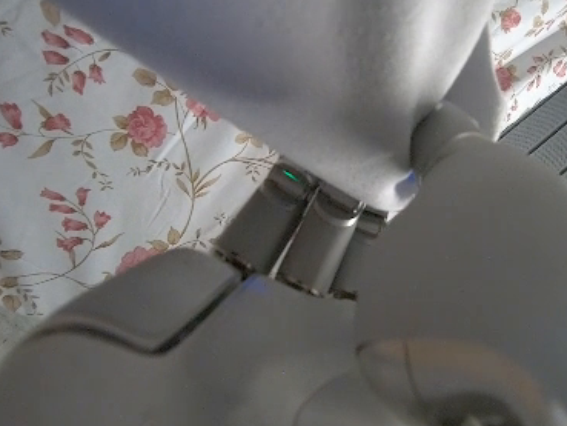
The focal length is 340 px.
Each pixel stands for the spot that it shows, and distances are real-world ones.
[request] How far would I have to move to get from the point at [86, 80] to the point at [157, 89] in a straight line?
[reply] 7.1 centimetres
[request] How far off is the point at [105, 120] from the point at [39, 180]?
[reply] 10.8 centimetres
[request] how far is it the point at [19, 129] to the point at [103, 197]
[reply] 10.7 centimetres
[request] Tell me the distance from the viewpoint to the point at [86, 80].
[reply] 47.5 centimetres
[request] What's the z-distance of the point at [103, 197] from the camera?
[reply] 54.1 centimetres
[request] The point at [39, 180] is how far from the camera?
[reply] 51.5 centimetres
[request] Give the depth of the point at [19, 129] relative to the camera.
[reply] 48.5 centimetres
